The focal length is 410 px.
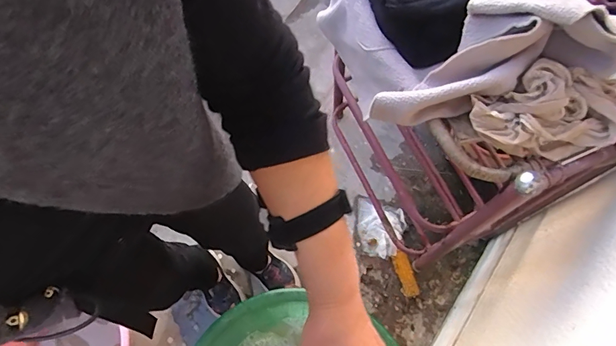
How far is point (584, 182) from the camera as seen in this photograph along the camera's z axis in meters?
0.721

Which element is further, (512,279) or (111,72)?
(512,279)

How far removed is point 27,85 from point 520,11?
21.57 inches

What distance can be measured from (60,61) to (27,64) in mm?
14

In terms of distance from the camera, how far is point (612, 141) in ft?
1.813

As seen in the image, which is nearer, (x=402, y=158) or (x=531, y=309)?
(x=531, y=309)

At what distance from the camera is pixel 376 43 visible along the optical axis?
0.680 m

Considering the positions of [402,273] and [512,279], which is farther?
[402,273]

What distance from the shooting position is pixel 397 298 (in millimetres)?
1158

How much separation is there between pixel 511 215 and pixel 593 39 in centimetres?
46.7

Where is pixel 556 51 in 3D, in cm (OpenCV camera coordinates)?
(36.0, -17.5, 59.2)

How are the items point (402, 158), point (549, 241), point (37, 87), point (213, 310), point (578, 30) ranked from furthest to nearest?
1. point (402, 158)
2. point (213, 310)
3. point (549, 241)
4. point (578, 30)
5. point (37, 87)

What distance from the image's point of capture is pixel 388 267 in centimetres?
117.9

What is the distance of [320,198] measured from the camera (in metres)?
0.350

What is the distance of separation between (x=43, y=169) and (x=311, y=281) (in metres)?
0.230

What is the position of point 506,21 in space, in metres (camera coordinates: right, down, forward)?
(0.262, -0.201, 0.541)

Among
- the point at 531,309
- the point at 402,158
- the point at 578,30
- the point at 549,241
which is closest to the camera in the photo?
the point at 578,30

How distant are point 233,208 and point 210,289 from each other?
43.1cm

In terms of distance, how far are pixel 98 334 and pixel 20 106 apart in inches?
42.78

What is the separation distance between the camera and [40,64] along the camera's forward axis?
186mm

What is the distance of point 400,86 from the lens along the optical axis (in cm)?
65.1

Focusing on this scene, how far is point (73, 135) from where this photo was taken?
223 mm

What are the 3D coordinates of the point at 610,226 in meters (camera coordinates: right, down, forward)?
(0.424, 0.076, 0.572)
